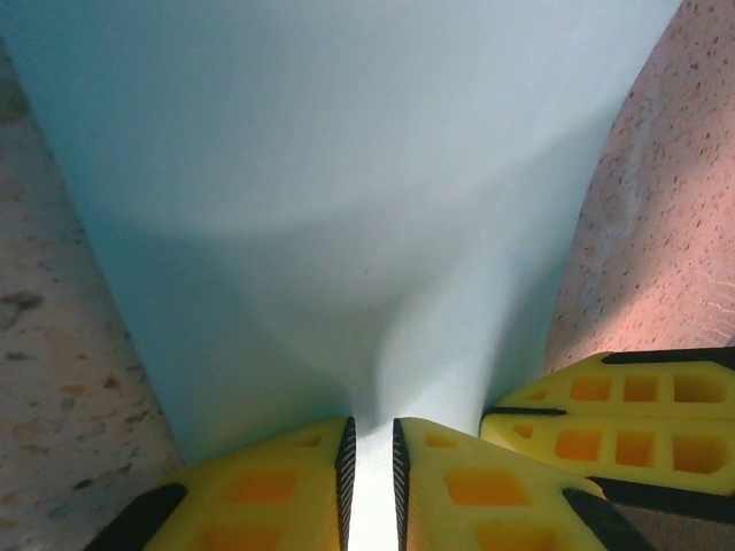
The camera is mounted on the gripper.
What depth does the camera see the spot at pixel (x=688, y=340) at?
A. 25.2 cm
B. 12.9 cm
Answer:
A
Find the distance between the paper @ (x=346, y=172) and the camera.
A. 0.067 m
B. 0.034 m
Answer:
A
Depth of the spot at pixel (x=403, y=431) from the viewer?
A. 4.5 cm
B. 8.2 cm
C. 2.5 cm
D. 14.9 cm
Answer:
B
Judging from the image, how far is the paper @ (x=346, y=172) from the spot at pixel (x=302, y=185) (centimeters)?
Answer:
0.8 cm
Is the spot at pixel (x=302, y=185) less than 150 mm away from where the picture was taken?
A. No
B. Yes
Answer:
B
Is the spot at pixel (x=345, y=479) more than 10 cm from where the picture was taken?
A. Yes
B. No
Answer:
B
